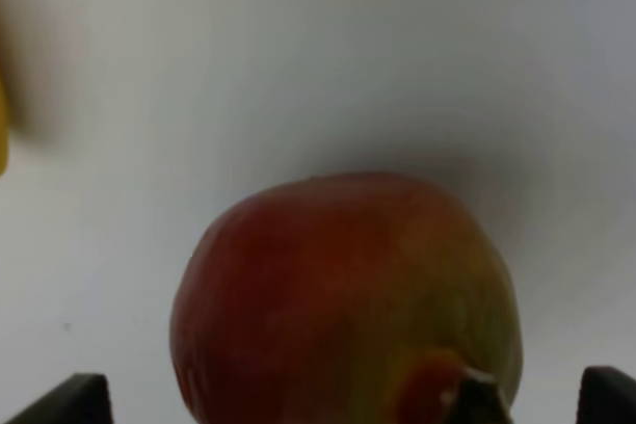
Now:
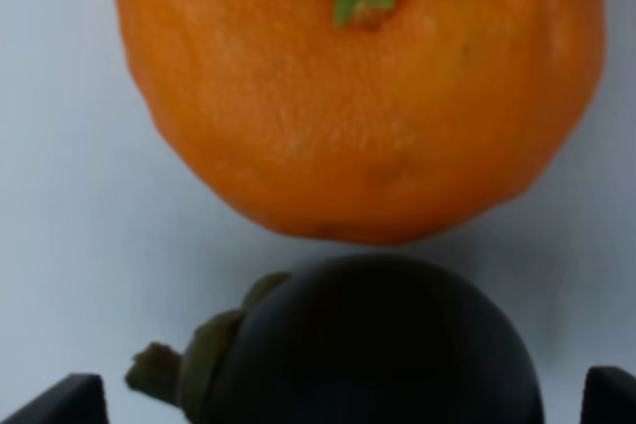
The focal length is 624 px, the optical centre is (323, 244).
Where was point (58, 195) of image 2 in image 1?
out of view
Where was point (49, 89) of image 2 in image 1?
out of view
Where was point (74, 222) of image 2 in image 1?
out of view
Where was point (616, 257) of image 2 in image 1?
out of view
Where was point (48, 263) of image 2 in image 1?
out of view
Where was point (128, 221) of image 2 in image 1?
out of view
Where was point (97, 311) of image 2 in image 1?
out of view
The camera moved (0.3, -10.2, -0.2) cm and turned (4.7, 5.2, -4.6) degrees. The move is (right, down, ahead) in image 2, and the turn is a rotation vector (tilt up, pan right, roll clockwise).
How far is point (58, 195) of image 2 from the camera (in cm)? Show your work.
In image 1: out of view, so can't triangulate
Estimated depth ≈ 14.4 cm
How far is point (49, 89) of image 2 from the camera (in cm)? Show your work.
In image 1: out of view, so can't triangulate
Estimated depth ≈ 13.8 cm
